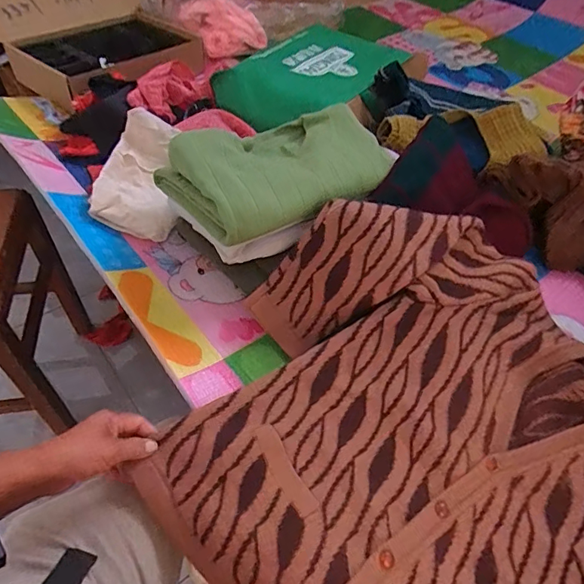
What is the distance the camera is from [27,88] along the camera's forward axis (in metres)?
1.275

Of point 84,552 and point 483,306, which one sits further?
point 483,306

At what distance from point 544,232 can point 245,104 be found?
0.619 metres

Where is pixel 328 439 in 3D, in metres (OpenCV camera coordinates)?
(0.043, 0.176, 0.549)

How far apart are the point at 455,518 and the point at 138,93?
36.75 inches

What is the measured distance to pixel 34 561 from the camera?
46.2 centimetres

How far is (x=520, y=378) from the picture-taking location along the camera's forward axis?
0.614m

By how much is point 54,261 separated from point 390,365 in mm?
885

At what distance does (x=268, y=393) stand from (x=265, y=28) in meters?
1.083

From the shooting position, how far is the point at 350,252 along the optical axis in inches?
23.79

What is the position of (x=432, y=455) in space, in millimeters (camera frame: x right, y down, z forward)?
(164, 192, 540)

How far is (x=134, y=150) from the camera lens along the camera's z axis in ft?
2.653

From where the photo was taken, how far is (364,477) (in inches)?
20.72

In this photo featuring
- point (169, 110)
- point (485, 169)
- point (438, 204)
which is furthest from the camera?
point (169, 110)

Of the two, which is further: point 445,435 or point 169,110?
point 169,110

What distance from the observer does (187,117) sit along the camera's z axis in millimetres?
903

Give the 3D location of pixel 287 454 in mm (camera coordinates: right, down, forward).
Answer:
(-5, 187, 531)

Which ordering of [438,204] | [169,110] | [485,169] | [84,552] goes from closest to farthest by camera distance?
[84,552] → [438,204] → [485,169] → [169,110]

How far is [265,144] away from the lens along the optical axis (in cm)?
74.3

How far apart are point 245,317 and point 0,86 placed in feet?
4.221

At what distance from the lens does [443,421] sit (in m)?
0.560

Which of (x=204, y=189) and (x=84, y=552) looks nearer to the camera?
(x=84, y=552)

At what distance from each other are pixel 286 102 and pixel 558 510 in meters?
0.836
